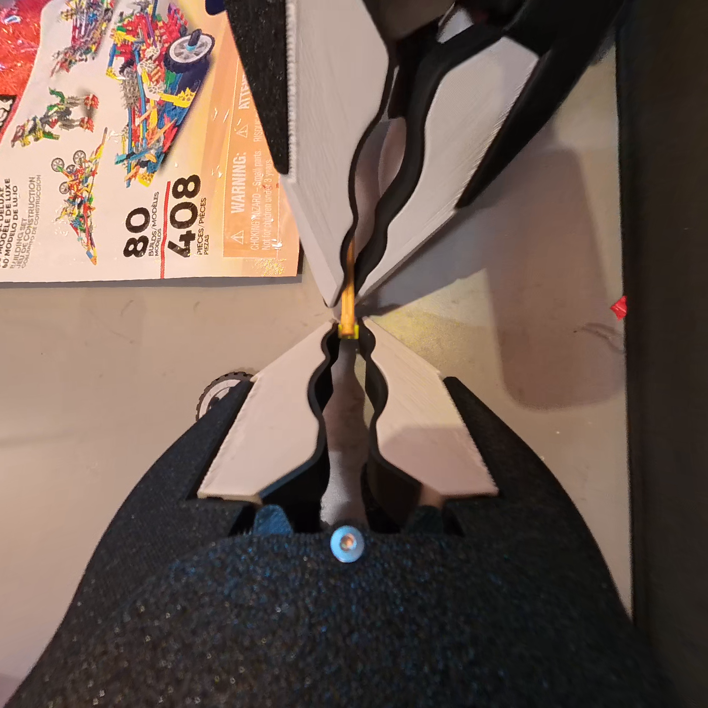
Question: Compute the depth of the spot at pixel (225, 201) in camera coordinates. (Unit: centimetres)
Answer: 16.7 centimetres

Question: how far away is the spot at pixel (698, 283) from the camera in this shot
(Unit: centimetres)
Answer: 10.9 centimetres

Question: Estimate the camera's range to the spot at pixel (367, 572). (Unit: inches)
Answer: 1.9 inches

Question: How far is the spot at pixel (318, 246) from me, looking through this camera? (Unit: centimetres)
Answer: 10.9 centimetres

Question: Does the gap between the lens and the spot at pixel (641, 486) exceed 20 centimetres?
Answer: no

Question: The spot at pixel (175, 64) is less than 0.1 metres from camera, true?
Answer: no

